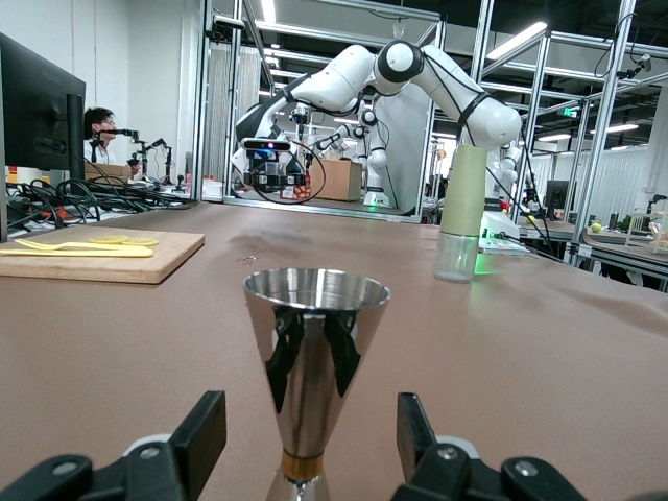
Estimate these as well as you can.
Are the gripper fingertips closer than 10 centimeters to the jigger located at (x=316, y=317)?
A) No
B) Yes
B
